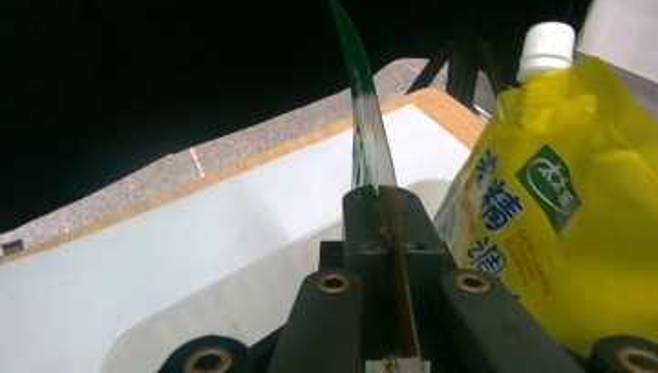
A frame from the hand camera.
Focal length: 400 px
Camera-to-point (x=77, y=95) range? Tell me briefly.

103.3 centimetres or so.

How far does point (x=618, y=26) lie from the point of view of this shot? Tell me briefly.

About 143.0 centimetres.

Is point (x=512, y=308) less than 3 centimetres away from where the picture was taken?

No

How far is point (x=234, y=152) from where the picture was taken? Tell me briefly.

About 148.3 centimetres from the camera.

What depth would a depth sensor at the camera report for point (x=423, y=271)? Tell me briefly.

Depth: 7.8 centimetres.

